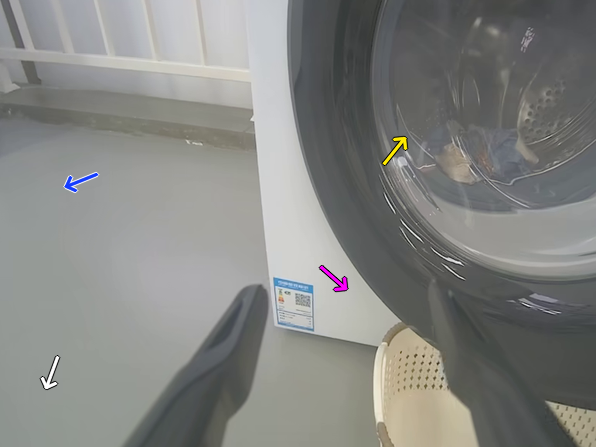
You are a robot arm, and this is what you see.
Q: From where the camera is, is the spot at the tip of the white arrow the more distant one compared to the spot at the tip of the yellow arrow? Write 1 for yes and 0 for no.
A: 1
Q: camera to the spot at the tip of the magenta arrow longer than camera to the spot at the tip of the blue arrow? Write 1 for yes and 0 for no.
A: 0
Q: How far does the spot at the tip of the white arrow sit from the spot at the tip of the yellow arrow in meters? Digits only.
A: 0.670
